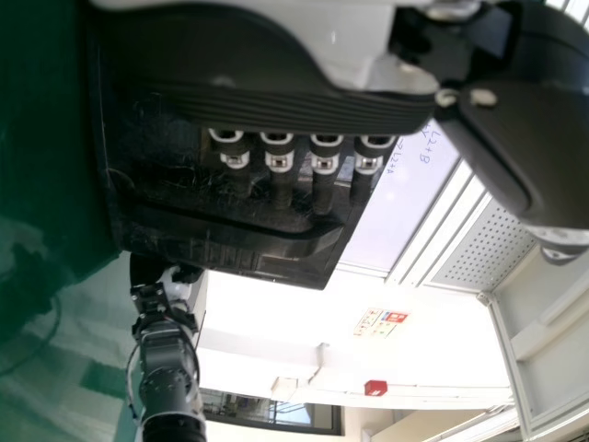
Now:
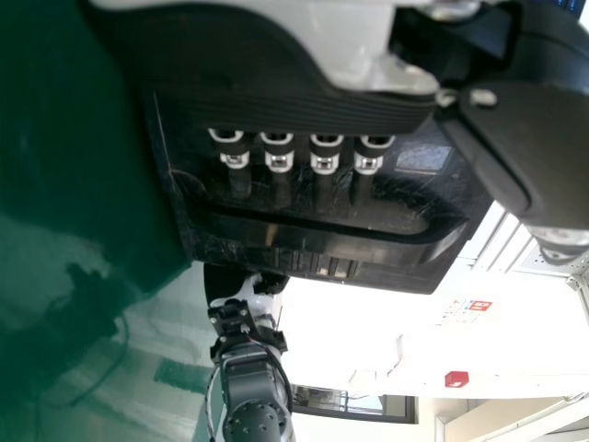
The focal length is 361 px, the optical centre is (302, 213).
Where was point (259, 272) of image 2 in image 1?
[178, 263]
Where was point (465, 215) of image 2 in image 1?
[341, 221]
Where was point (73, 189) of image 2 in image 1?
[25, 182]
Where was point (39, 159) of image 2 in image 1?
[2, 156]
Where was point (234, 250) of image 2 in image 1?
[155, 242]
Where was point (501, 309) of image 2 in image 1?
[415, 322]
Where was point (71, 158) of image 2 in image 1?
[26, 157]
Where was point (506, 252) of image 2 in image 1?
[417, 267]
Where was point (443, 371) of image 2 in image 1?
[362, 380]
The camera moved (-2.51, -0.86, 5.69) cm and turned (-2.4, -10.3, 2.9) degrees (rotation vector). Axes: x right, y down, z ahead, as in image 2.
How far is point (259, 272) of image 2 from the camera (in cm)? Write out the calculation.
In image 1: (178, 263)
Lens distortion: too large to triangulate
Depth ≈ 34.8 cm
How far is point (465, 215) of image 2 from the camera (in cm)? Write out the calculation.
In image 1: (341, 221)
Lens distortion: too large to triangulate
Depth ≈ 23.7 cm
